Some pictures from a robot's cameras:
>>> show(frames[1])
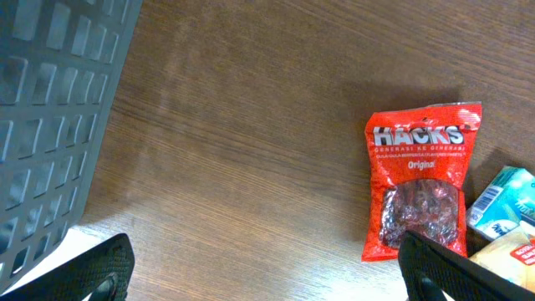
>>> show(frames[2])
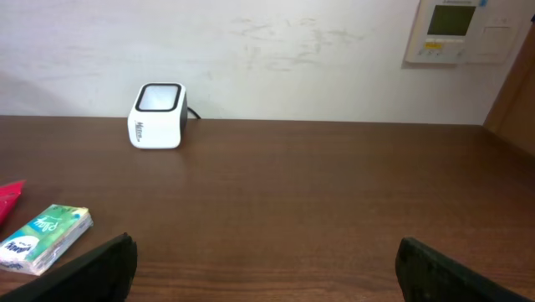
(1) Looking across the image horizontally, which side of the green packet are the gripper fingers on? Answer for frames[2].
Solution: Right.
